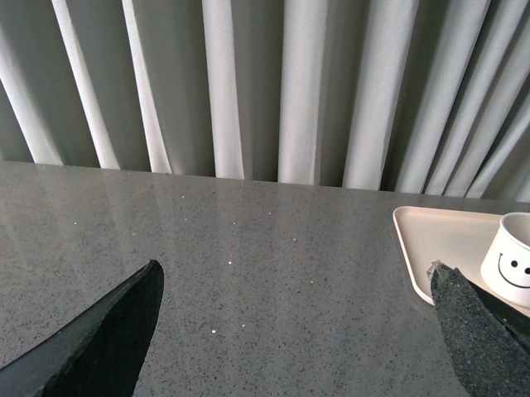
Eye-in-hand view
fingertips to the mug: 41.3 centimetres
